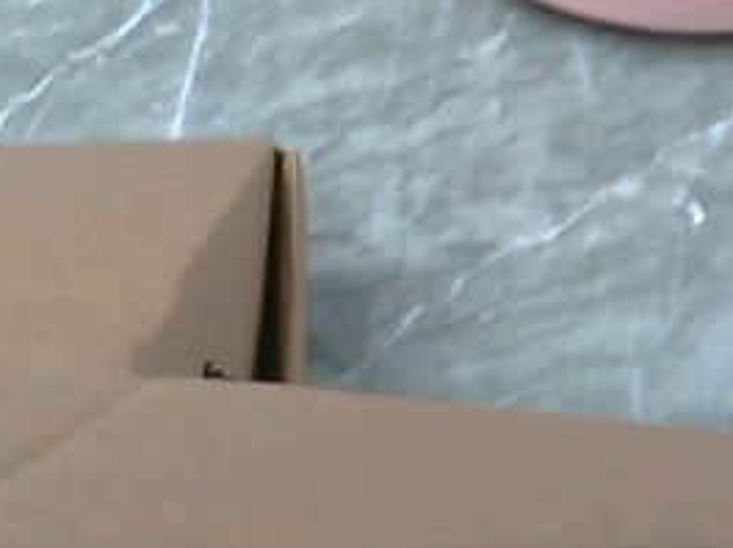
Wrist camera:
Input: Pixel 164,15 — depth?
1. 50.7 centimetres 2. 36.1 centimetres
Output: 2
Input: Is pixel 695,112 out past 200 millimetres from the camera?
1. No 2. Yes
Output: 2
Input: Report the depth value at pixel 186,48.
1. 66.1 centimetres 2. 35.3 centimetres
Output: 2
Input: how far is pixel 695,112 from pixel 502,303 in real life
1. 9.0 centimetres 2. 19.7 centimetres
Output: 1
